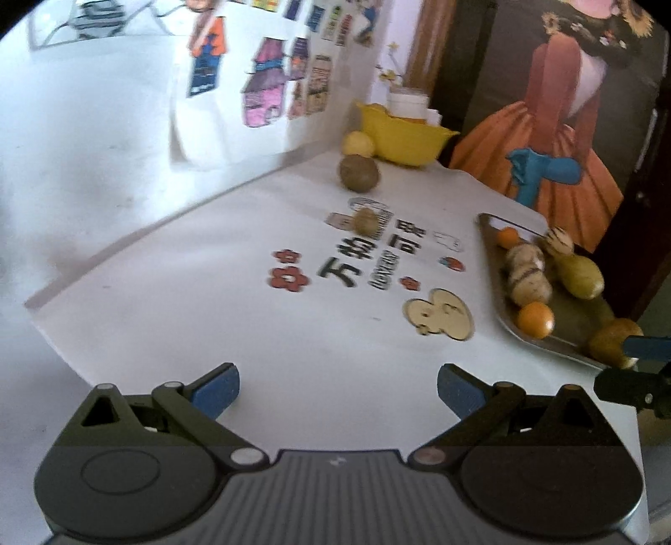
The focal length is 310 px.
Prompt: Would a line sliding down from the top of the photo reach the small orange near [534, 318] before the brown fruit near [360, 175]?
1) no 2) yes
Response: 1)

Prompt: Pulled directly away from the camera, would the small orange near [534, 318] lead the way ahead of the lemon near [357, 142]?
1) no 2) yes
Response: 1)

Prompt: Would a block dropped immediately to the image-left of the small orange near [534, 318] crowd the space between the small orange near [534, 318] and the lemon?
1) yes 2) no
Response: 1)

Prompt: Would the lemon lead if the lemon and the small orange near [534, 318] got reeled in toward the camera together?
1) yes 2) no
Response: 2)

